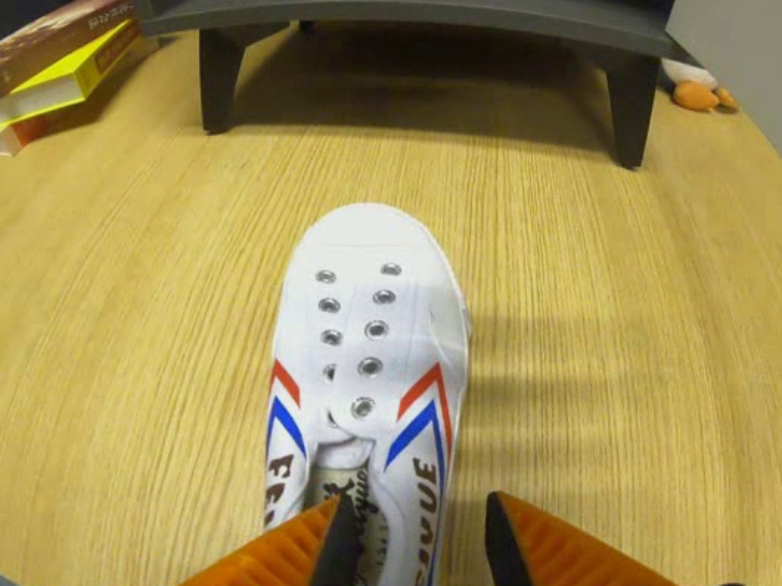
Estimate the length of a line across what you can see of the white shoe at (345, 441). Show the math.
Physical span ≈ 6.0 cm
Opposite edges: (266, 435), (452, 451)
Apparent span = √((452 - 266)² + (451 - 435)²) = 187 px
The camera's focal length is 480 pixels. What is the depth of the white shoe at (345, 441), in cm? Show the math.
Distance = focal length × physical span / apparent span = 480 × 6.0 / 187 = 15.4 cm
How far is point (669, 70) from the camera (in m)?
0.33
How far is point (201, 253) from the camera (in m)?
0.24
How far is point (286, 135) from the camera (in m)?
0.30
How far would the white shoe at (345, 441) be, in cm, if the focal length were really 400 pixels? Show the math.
Distance = focal length × physical span / apparent span = 400 × 6.0 / 187 = 12.8 cm
